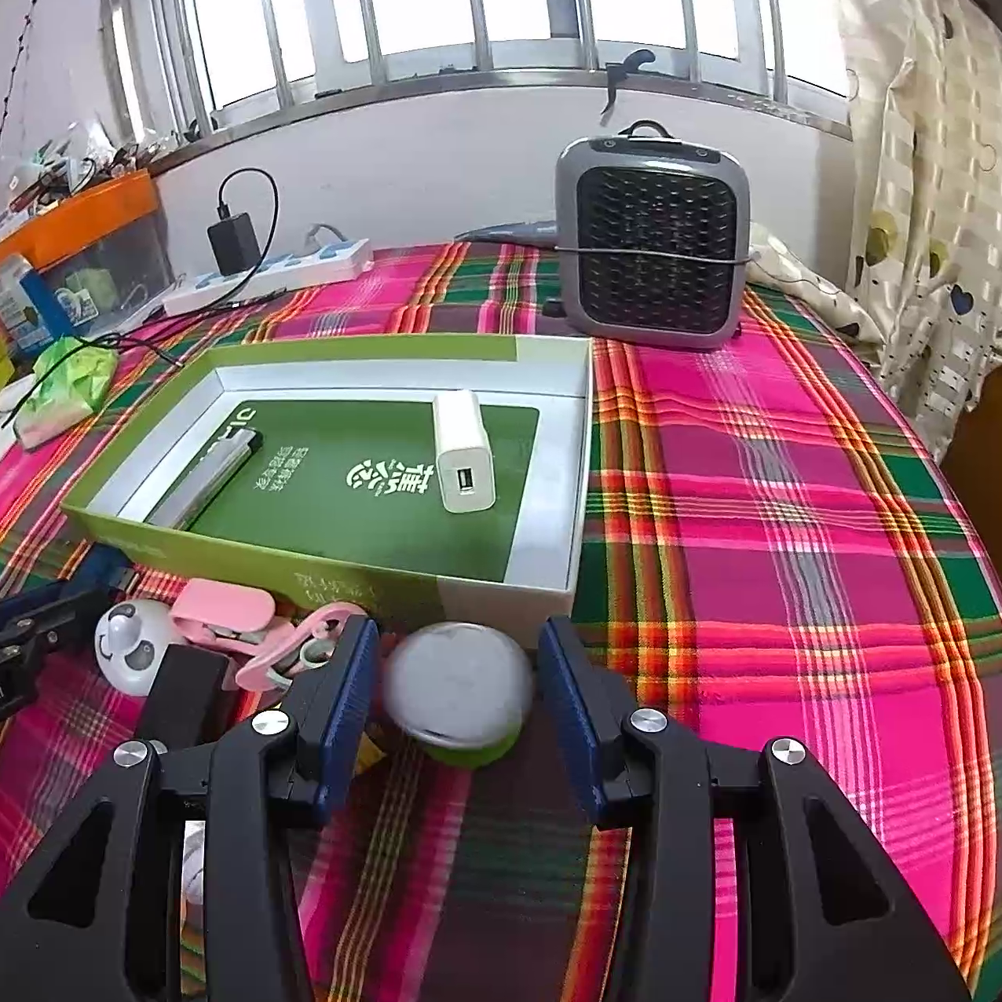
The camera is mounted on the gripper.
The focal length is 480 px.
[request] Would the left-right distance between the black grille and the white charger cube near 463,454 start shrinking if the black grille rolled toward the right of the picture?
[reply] No.
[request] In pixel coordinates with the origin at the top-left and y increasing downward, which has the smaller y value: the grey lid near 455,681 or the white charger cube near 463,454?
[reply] The white charger cube.
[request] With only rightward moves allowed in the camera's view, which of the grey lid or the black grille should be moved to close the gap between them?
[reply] The grey lid.
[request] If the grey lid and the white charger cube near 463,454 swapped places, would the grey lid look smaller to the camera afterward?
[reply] Yes.
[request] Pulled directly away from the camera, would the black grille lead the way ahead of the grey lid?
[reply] Yes.
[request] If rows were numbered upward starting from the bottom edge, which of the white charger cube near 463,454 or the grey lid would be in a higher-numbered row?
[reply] The white charger cube.
